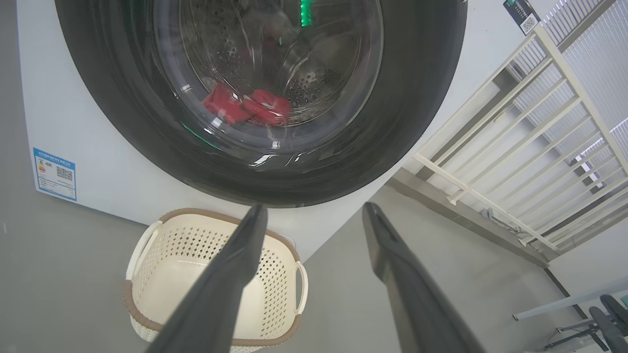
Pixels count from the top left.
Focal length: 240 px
Operator: Camera distance of the door seen at 406,122?
(A) 34.8cm
(B) 71.8cm
Robot: A
Operator: What's the as-the-crow-flies distance from the spot at pixel 449,220 to the door seen at 406,122?
(A) 88.7cm
(B) 166.7cm
Robot: B
Operator: Tell me how much more distant the spot at pixel 574,188 is than the spot at pixel 218,129.
(A) 339.4cm
(B) 92.3cm
(C) 219.9cm
(D) 142.5cm
Robot: D
